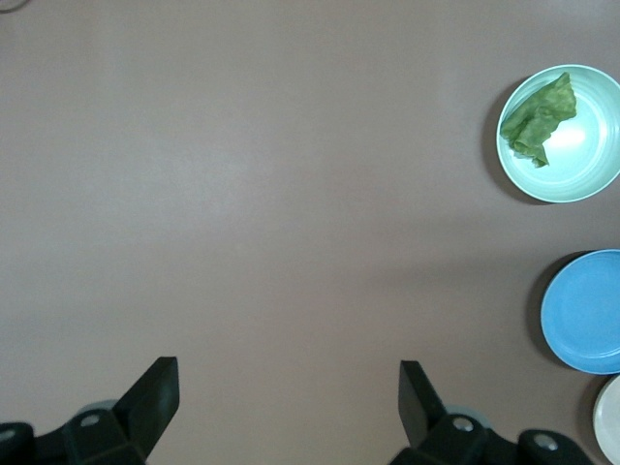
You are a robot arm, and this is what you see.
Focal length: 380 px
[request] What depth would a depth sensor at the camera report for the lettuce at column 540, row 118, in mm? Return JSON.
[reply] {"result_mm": 561}
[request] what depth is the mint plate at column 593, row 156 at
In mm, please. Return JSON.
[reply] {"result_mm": 573}
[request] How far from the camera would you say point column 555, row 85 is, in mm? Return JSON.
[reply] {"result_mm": 551}
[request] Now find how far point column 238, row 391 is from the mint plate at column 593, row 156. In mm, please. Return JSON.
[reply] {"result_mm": 684}
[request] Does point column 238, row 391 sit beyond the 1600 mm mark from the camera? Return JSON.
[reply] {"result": false}
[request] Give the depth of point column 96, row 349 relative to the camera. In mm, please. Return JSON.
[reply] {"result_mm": 638}
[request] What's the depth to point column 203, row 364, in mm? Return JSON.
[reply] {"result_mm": 635}
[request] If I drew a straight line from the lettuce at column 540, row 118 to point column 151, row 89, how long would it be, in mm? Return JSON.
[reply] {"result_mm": 600}
